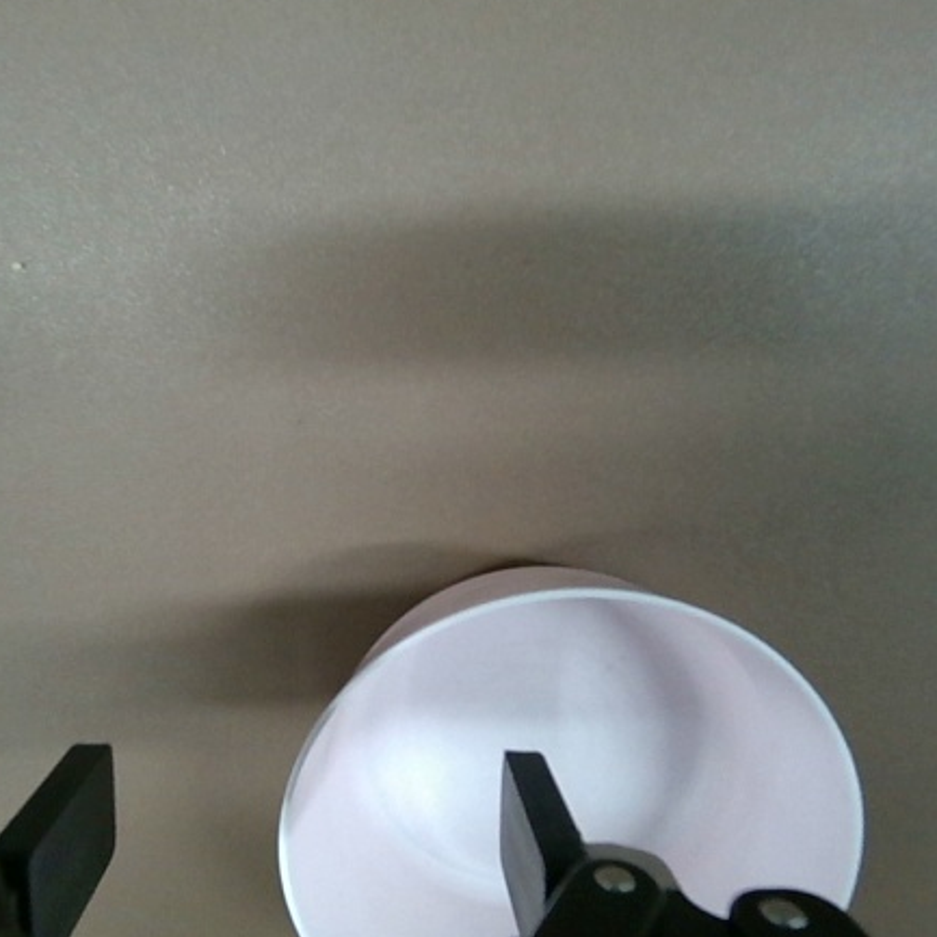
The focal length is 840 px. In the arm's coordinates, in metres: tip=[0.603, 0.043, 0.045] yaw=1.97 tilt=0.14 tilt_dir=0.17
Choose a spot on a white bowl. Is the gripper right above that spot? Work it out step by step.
White bowl: pixel (691, 747)
Going straight down, the gripper lands at: (310, 790)
Gap right in the image ≈ 0.089 m
Gap up in the image ≈ -0.008 m (as if seen from straight overhead; perspective puts the point's pixel above the landing spot)
Image right, in the arm's axes = (cos(yaw), sin(yaw)) = (cos(1.97), sin(1.97)) = (-0.389, 0.921)
Image up, in the arm's axes = (-sin(yaw), cos(yaw)) = (-0.921, -0.389)
Move = gap right × image right + gap up × image up = 0.089 × (-0.389, 0.921) + (-0.008) × (-0.921, -0.389) = (-0.027, 0.085) m
Target = tip + move = (0.603, 0.043) + (-0.027, 0.085) = (0.576, 0.128) m
Distance to move = √((-0.027)² + 0.085²) = 0.089 m
Lined up (within 0.02 m)? 0.089 ≥ 0.02, so no
